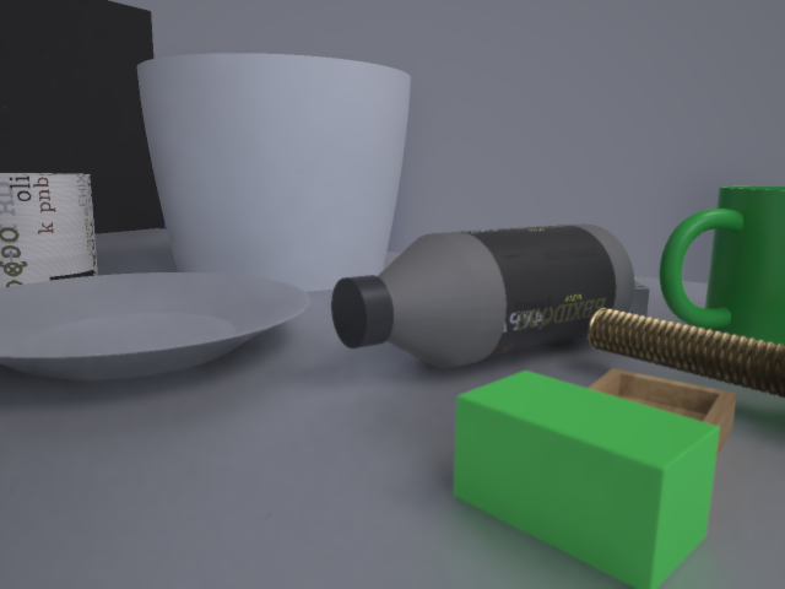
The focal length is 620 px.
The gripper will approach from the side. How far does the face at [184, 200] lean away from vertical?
approximately 9 deg

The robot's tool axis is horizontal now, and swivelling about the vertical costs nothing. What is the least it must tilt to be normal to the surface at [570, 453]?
approximately 0 deg

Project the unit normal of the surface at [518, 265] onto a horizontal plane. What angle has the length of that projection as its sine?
approximately 54 deg

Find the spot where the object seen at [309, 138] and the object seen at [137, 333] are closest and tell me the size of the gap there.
approximately 4 centimetres

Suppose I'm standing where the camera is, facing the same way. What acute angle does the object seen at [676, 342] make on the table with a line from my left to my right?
approximately 50 deg

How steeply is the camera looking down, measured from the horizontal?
approximately 12 deg

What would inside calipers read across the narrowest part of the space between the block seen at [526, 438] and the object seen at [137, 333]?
approximately 12 centimetres

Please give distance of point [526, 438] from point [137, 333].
approximately 24 centimetres

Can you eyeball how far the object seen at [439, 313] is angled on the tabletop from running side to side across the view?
approximately 34 deg

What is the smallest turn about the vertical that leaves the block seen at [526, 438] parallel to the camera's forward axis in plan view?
approximately 44 deg

